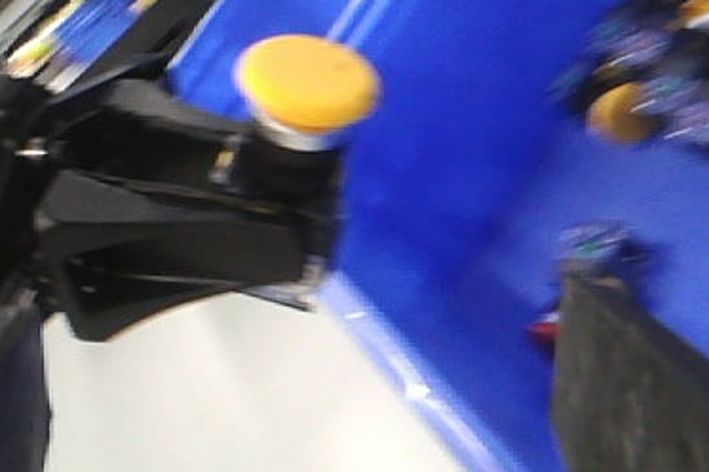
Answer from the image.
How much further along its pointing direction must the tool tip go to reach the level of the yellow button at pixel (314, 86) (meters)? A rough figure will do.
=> 0.14 m
